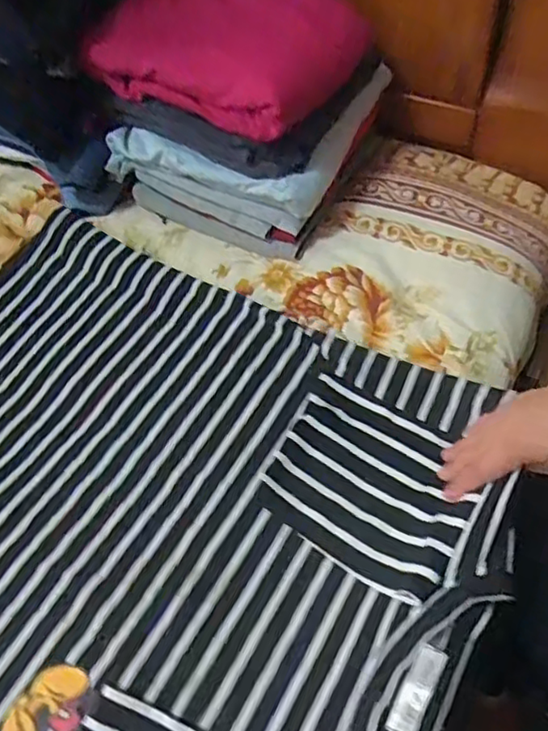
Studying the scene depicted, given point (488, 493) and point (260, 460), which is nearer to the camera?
point (488, 493)

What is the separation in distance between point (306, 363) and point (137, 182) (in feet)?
0.978

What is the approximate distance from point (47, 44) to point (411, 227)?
40.0 cm

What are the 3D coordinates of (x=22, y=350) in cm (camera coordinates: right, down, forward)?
(-25.5, -1.5, 64.3)

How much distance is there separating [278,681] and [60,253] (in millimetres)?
494

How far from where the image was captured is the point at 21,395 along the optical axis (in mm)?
610

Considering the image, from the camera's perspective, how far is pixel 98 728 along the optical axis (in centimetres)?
43.9

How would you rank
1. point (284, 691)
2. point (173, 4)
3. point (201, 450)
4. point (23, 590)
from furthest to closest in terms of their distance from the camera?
1. point (173, 4)
2. point (201, 450)
3. point (23, 590)
4. point (284, 691)

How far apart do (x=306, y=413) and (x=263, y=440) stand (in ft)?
0.149

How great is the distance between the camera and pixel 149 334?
636 millimetres

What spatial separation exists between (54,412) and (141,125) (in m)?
0.308

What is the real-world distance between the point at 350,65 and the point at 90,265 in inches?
13.53

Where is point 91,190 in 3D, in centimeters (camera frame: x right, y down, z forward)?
(-20.4, -19.7, 70.7)

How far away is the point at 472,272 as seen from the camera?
0.623m

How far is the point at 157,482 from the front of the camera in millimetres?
548

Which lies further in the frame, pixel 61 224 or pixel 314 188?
pixel 61 224

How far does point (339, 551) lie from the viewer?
0.495 metres

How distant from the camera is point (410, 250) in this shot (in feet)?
2.111

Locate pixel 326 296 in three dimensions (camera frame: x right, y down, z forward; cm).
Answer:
(5.3, -6.9, 63.2)

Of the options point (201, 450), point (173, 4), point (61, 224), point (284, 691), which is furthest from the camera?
point (61, 224)

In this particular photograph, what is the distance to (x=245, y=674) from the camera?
462mm

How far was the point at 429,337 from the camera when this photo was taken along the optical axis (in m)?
0.600
